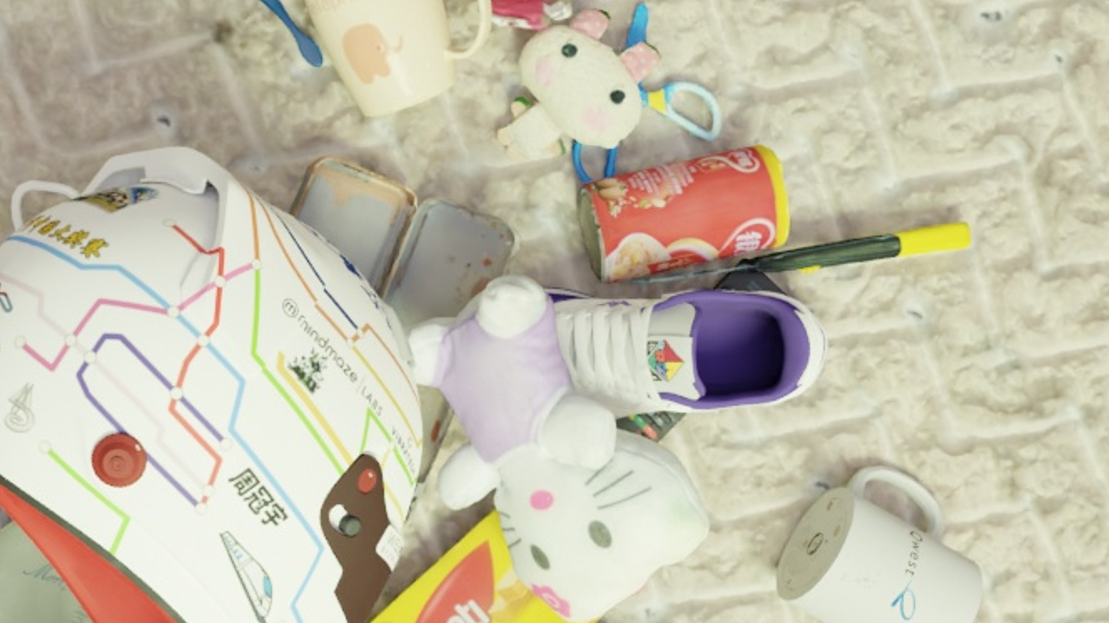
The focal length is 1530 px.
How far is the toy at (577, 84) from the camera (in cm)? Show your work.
Opposite edges: (517, 63), (657, 63)
Physical size ≈ 8.9 cm
Apparent size = 657 − 517 = 140 px
Distance from the camera = focal length × physical size ÷ apparent size = 1530 × 8.9 ÷ 140 = 97.3 cm
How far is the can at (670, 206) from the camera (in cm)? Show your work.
Opposite edges: (582, 234), (786, 194)
Physical size ≈ 13.2 cm
Apparent size = √((786 − 582)² + (234 − 194)²) = 208 px
Distance from the camera = focal length × physical size ÷ apparent size = 1530 × 13.2 ÷ 208 = 97.1 cm
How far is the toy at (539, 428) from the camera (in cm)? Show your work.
Opposite edges: (426, 323), (634, 594)
Physical size ≈ 20.2 cm
Apparent size = √((634 − 426)² + (594 − 323)²) = 342 px
Distance from the camera = focal length × physical size ÷ apparent size = 1530 × 20.2 ÷ 342 = 90.4 cm
